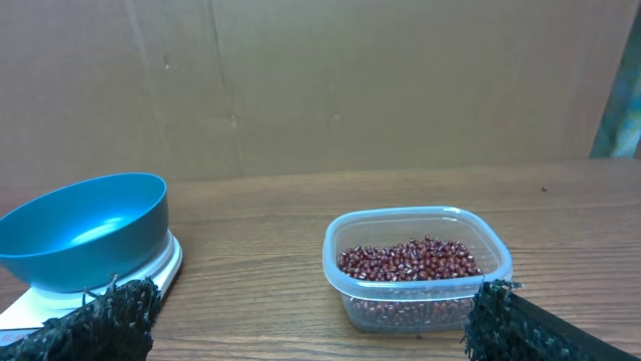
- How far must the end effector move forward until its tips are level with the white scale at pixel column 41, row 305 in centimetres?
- 17.0 cm
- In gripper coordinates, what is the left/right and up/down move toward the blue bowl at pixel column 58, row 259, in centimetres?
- 22.9 cm to the left and 11.1 cm down
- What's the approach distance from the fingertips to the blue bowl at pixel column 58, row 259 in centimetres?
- 15.5 cm
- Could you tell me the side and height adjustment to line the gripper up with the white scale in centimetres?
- 28.1 cm to the left and 18.1 cm down
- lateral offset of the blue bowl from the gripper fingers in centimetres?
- 22.9 cm to the left
